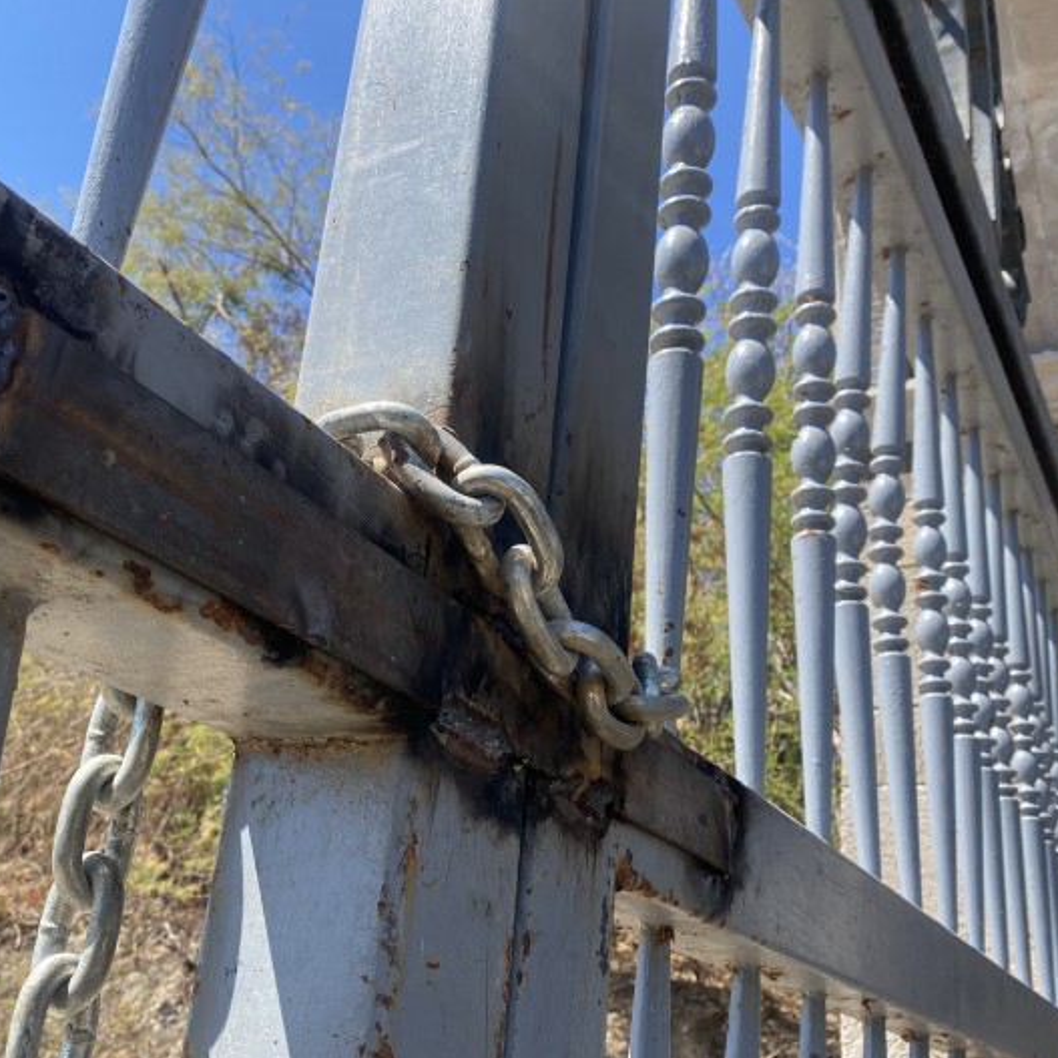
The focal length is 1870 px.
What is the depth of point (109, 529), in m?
0.685
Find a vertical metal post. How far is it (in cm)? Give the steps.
Pixel: (854, 529)
Opposite edges: (860, 173), (872, 872)
Size in the image = √((872 − 860)² + (872 − 173)²) = 699 px
Physical size ≈ 58.4 cm
Distance = focal length × physical size ÷ size in the image = 1870 × 58.4 ÷ 699 = 156.2 cm
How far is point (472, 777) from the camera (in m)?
0.824
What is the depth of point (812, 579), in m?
1.374
